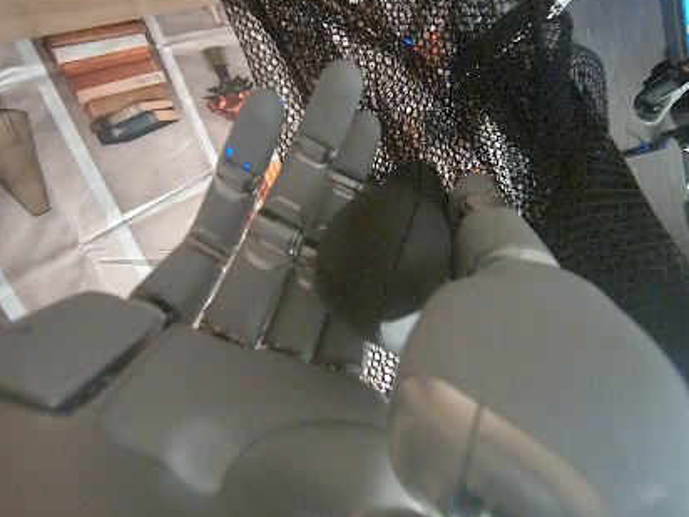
The distance between the lens and the surface at (114, 213) is 515 mm.
The picture puts the surface at (107, 184) at a depth of 511 mm.
Of the surface at (333, 104) and the surface at (226, 76), the more remote from the camera is the surface at (226, 76).
The depth of the surface at (117, 14) is 501 mm.
